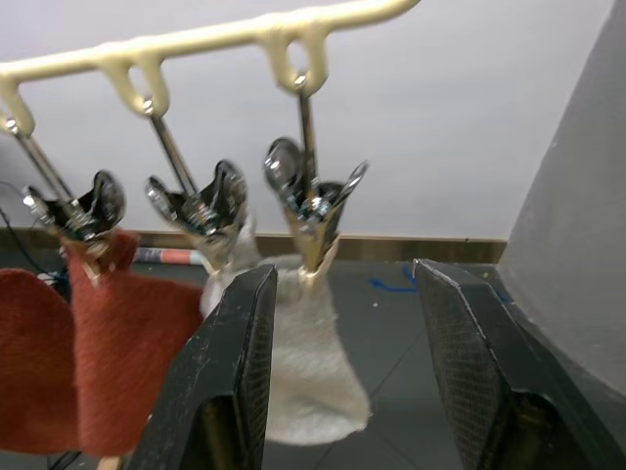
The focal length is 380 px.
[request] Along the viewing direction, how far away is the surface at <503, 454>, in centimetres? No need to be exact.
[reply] 7 cm
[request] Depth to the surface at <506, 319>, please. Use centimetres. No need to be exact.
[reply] 7 cm
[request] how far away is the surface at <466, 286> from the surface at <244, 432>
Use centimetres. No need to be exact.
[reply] 5 cm
